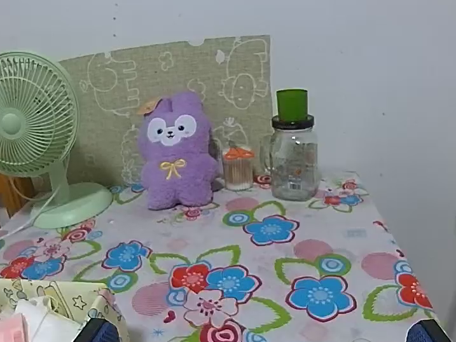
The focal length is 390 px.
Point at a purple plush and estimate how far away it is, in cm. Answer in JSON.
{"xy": [177, 173], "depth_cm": 66.1}
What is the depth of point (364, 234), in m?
0.563
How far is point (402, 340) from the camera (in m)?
0.370
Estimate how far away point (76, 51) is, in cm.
68.1
